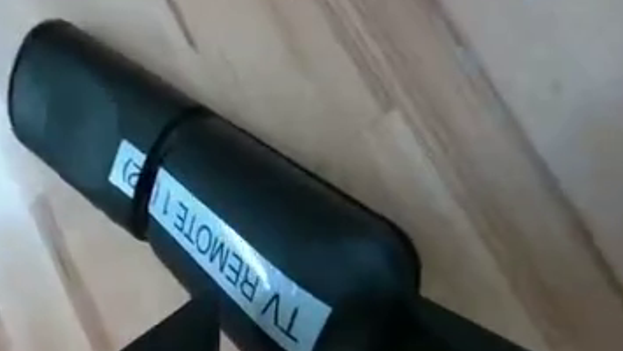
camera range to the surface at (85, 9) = 18.0 cm
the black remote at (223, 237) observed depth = 11.6 cm
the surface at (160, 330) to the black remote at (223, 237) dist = 3.6 cm
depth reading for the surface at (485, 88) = 12.1 cm
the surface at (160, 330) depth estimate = 8.1 cm
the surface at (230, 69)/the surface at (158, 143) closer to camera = The surface at (158, 143)
